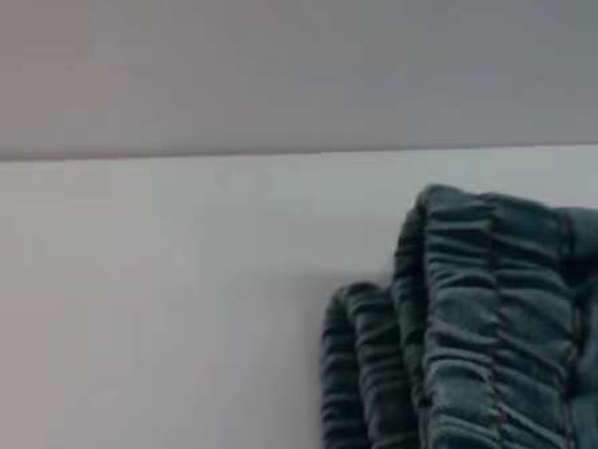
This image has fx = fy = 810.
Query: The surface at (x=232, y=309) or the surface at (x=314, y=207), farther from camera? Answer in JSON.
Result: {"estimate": "surface at (x=314, y=207)"}
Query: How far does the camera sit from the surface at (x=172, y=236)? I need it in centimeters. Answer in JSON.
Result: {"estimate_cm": 29.5}
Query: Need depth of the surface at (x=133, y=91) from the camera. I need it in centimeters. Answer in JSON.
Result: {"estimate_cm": 30.4}
